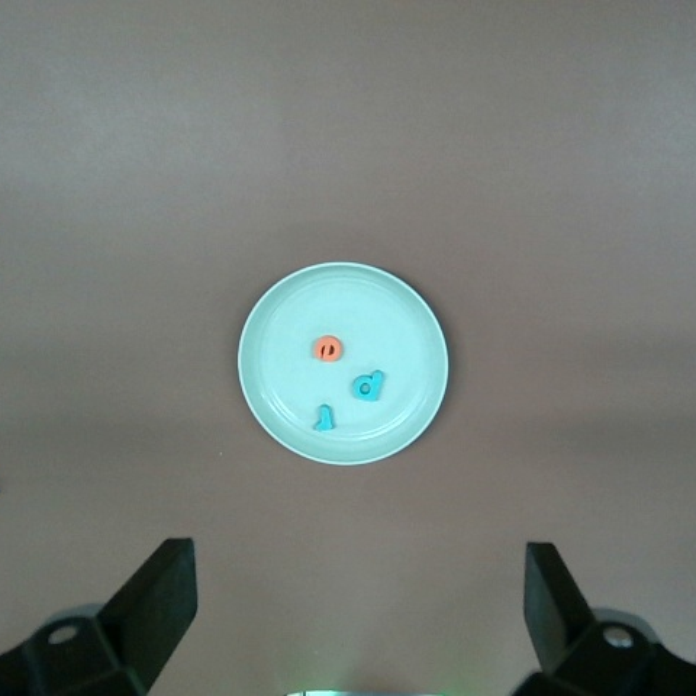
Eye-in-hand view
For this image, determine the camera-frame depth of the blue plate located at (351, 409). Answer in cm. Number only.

56.2

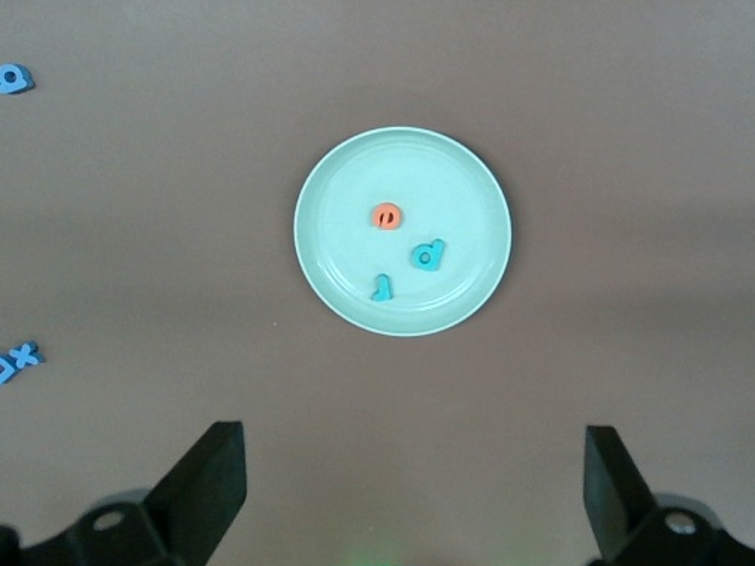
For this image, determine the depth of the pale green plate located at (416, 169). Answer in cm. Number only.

53.3

